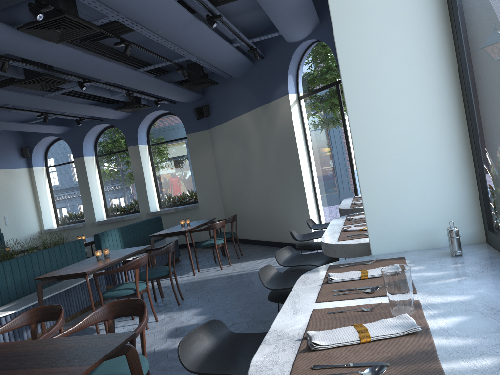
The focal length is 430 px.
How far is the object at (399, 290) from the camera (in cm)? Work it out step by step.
Edge pixels: (395, 264), (400, 315)
Actual size ~ 14.2 cm
Size in pixels = sqrt((400 - 395)**2 + (315 - 264)**2) = 51 px
Distance = focal length * actual size / size in pixels = 430 * 14.2 / 51 = 119.7 cm
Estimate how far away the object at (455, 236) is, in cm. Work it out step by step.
Edge pixels: (450, 220), (457, 255)
Actual size ~ 14.0 cm
Size in pixels = sqrt((457 - 450)**2 + (255 - 220)**2) = 36 px
Distance = focal length * actual size / size in pixels = 430 * 14.0 / 36 = 167.2 cm
